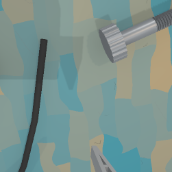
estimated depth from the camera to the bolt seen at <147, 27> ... 211 millimetres
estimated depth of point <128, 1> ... 222 millimetres
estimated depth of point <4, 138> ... 238 millimetres
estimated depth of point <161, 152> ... 274 millimetres
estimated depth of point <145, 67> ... 243 millimetres
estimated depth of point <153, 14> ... 229 millimetres
